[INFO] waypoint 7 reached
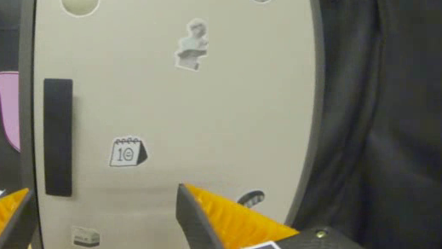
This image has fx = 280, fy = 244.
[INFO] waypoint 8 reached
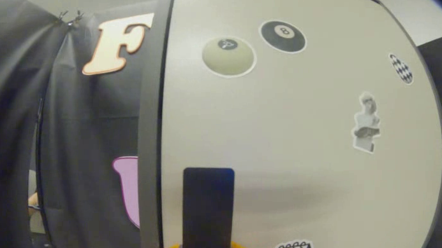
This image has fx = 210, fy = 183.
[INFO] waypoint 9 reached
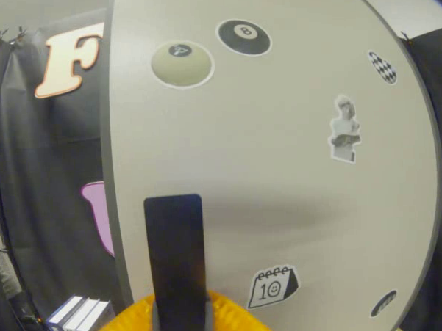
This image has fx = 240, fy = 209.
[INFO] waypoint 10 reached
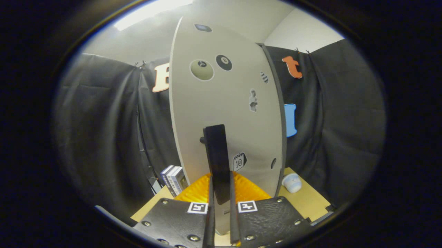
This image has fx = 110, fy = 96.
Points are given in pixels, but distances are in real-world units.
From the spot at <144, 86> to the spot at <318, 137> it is 1.71 metres.
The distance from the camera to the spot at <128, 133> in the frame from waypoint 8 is 0.60 metres.
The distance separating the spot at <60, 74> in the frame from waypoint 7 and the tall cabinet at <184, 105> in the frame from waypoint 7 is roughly 0.14 metres.
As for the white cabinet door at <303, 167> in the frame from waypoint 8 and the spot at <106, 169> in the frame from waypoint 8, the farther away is the spot at <106, 169> in the frame from waypoint 8.
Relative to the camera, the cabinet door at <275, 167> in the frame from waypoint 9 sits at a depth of 0.17 metres.
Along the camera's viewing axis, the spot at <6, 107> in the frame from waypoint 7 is 0.59 metres out.
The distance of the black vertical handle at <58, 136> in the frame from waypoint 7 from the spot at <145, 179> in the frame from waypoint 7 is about 0.12 metres.
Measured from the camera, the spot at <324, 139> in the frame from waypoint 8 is 0.15 metres away.
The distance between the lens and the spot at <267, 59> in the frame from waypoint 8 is 0.17 metres.
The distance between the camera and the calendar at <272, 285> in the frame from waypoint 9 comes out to 0.17 metres.
